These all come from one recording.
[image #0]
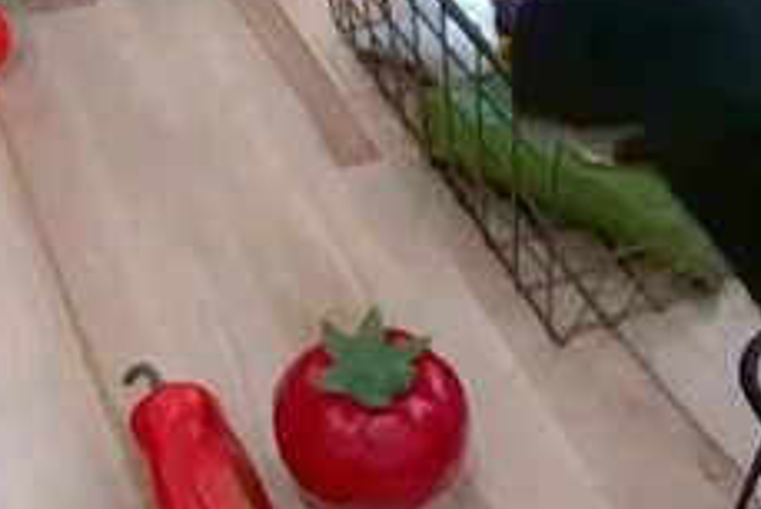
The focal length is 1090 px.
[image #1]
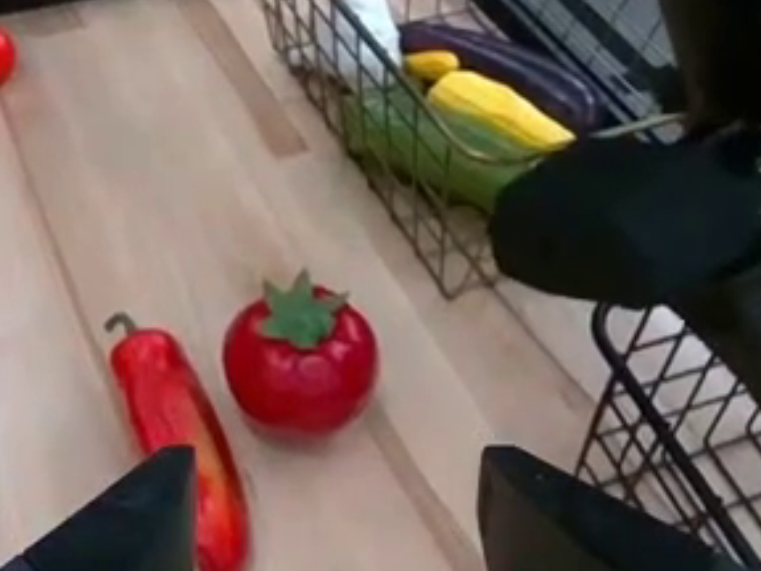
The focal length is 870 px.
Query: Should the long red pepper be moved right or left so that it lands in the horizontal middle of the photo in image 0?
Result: right
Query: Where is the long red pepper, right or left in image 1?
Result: left
